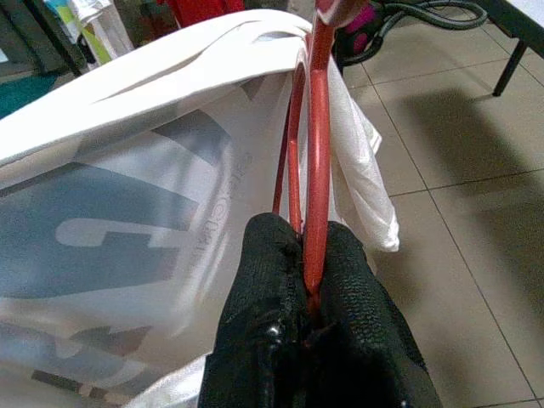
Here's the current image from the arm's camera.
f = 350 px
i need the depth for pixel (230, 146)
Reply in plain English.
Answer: Its depth is about 0.167 m.
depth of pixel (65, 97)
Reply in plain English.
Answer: About 0.109 m from the camera.
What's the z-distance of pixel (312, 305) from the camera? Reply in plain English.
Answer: It's roughly 0.068 m from the lens.
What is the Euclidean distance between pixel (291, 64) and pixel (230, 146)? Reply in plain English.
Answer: Around 0.052 m.
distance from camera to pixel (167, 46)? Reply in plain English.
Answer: 0.120 m, roughly.
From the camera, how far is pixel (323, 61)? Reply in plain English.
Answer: Somewhere near 0.074 m.
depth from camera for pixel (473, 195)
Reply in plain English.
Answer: Pixel (473, 195) sits about 0.950 m away.
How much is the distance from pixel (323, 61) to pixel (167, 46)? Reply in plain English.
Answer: 0.071 m or so.
